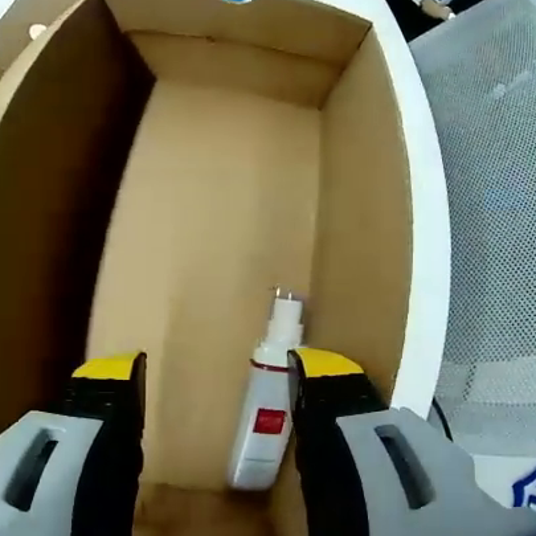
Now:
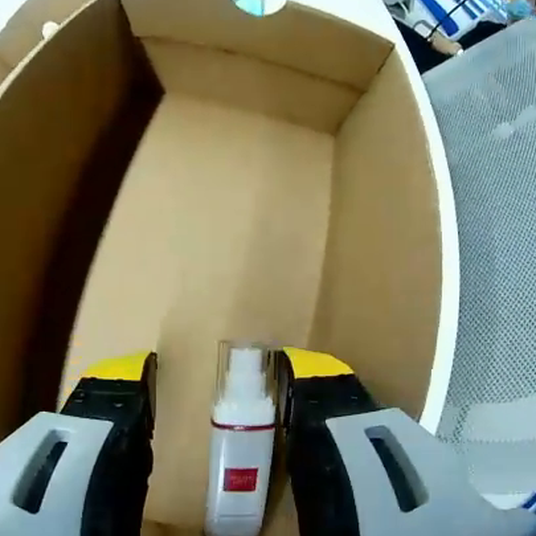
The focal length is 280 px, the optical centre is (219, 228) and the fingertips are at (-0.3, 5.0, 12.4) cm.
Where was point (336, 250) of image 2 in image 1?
[327, 221]
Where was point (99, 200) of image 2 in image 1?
[104, 190]
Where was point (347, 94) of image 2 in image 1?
[329, 71]
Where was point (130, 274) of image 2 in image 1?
[140, 258]
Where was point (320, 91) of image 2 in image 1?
[304, 70]
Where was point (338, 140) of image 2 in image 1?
[324, 115]
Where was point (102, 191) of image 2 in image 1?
[106, 181]
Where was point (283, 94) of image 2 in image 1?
[268, 75]
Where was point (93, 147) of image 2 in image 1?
[94, 140]
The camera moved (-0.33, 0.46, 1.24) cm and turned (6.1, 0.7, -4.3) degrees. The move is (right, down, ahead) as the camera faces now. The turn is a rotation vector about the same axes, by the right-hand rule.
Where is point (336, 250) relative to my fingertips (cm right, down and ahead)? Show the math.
In image 1: (327, 221)
Lens distortion: too large to triangulate
Depth ≈ 14.1 cm
Right of the camera ≈ 6.3 cm
Down from the camera ≈ 1.2 cm
Offset = (right, down, depth) − fingertips = (6.3, 1.2, 14.1) − (-0.3, 5.0, 12.4) = (6.6, -3.8, 1.7) cm
Between the fingers? no
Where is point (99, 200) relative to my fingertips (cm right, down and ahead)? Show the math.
In image 1: (104, 190)
Lens distortion: too large to triangulate
Depth ≈ 15.1 cm
Right of the camera ≈ -6.9 cm
Down from the camera ≈ -1.6 cm
Offset = (right, down, depth) − fingertips = (-6.9, -1.6, 15.1) − (-0.3, 5.0, 12.4) = (-6.6, -6.6, 2.7) cm
Between the fingers? no
